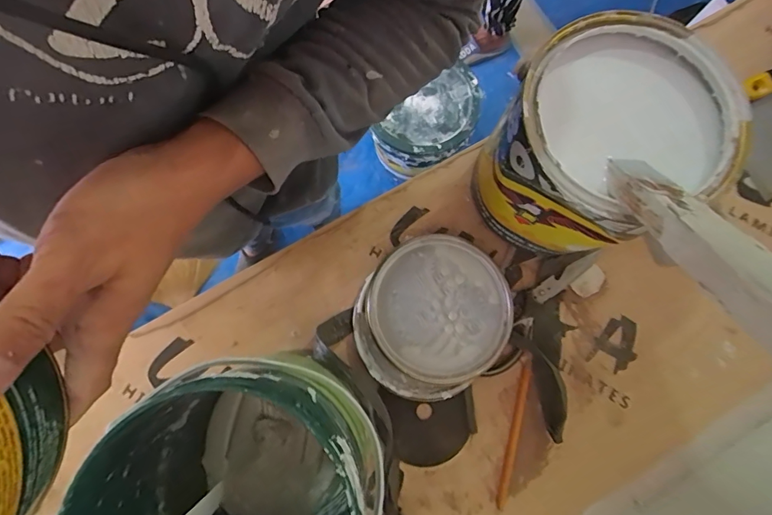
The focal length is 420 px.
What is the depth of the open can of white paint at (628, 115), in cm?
39.7
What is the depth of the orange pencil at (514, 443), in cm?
43.4
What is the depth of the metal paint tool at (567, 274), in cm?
46.9
